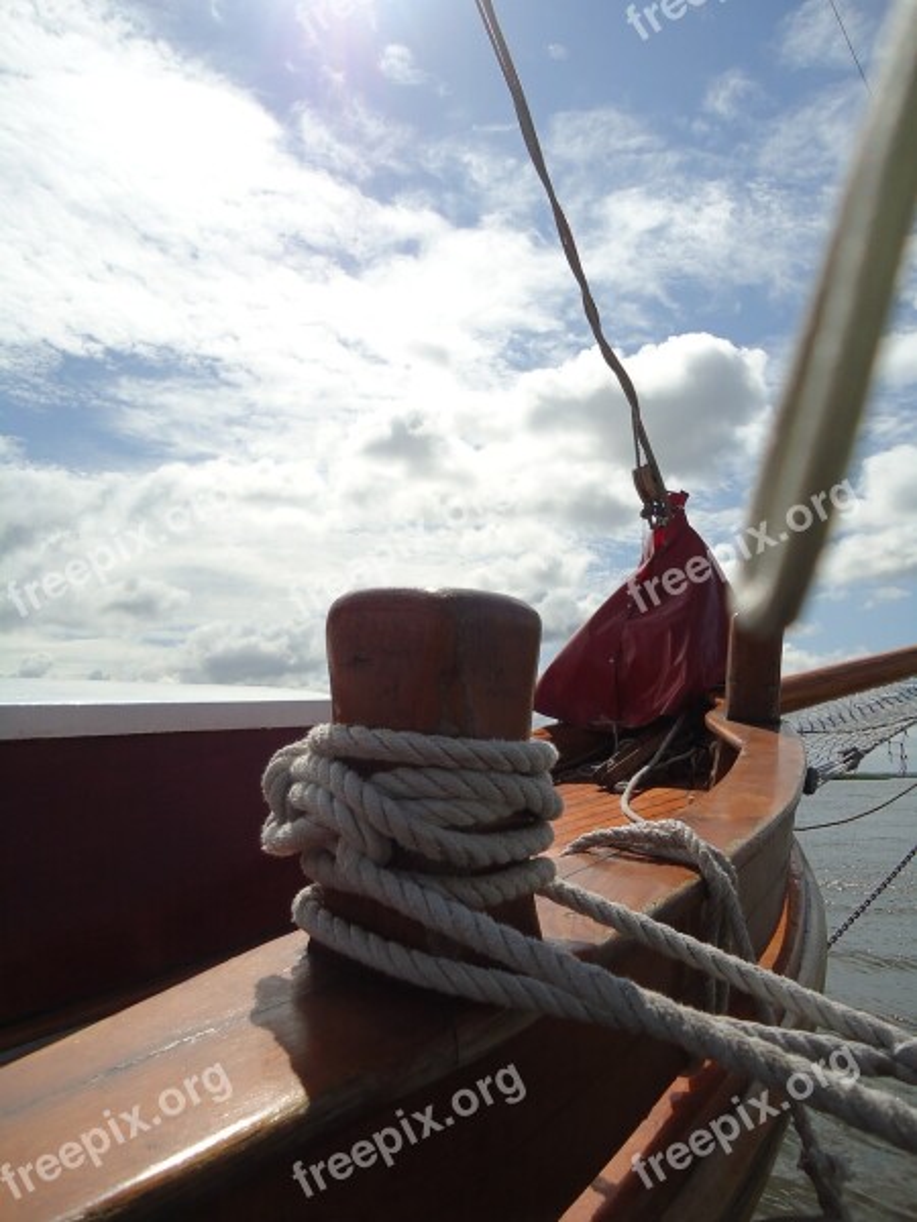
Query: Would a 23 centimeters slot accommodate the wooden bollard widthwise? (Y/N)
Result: Y.
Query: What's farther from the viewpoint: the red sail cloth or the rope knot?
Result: red sail cloth
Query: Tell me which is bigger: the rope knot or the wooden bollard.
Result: wooden bollard
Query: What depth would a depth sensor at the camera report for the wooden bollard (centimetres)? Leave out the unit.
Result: 72.0
